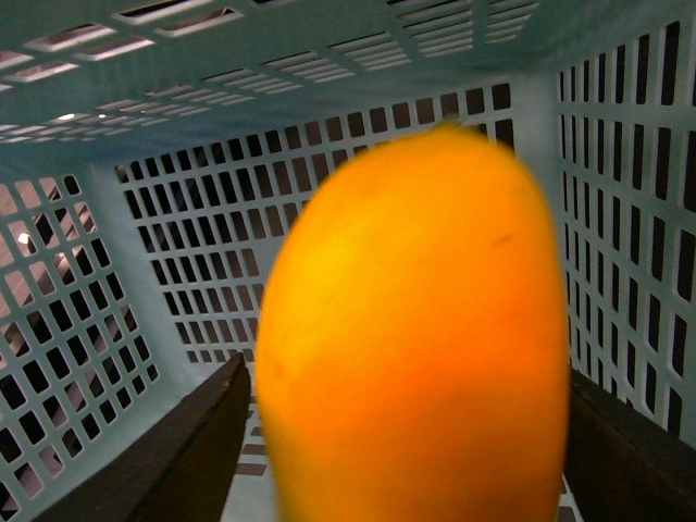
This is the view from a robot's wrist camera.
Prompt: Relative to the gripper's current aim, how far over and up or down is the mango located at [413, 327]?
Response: 0.3 cm right and 2.6 cm up

